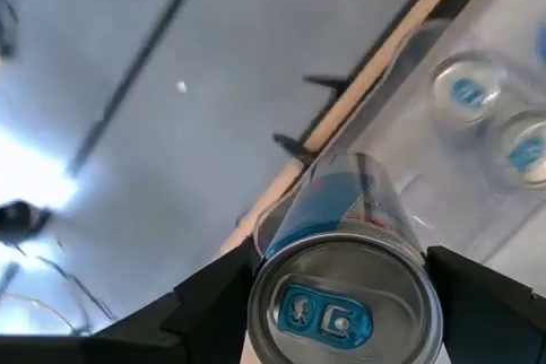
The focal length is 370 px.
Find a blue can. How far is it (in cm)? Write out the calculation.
Pixel: (339, 299)
Endpoints: (256, 276), (426, 276)
Apparent size = 426 - 256 = 170 px
Actual size ≈ 4.0 cm
Distance from the camera = focal length · actual size / apparent size = 370 · 4.0 / 170 = 8.7 cm
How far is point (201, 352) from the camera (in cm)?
6.2
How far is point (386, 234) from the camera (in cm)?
8.5
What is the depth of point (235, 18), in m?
1.181
